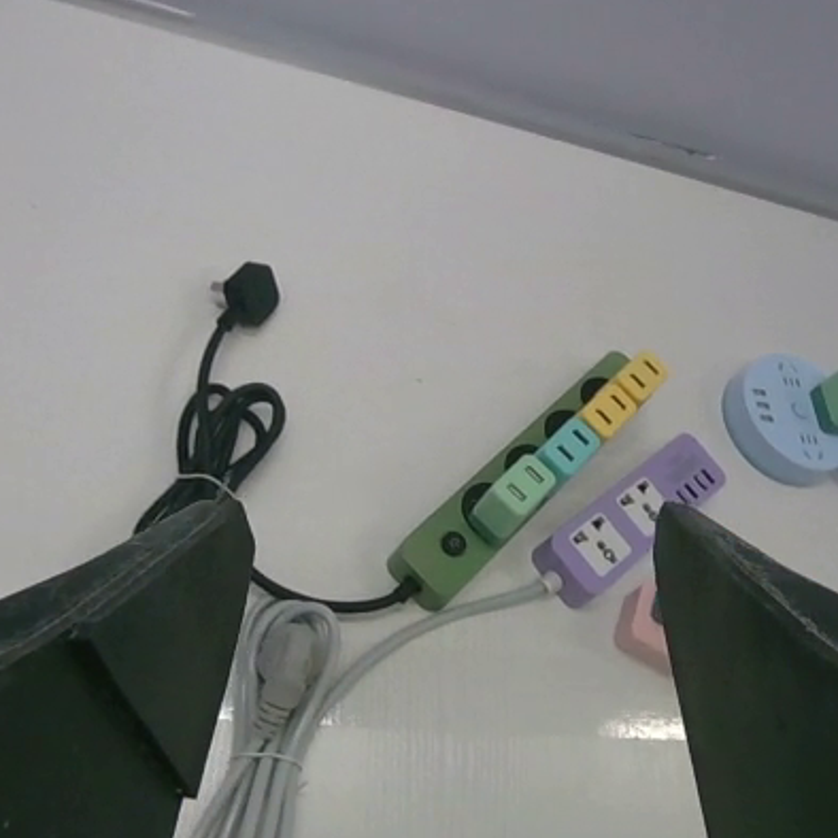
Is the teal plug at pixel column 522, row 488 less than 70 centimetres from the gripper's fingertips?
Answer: Yes.
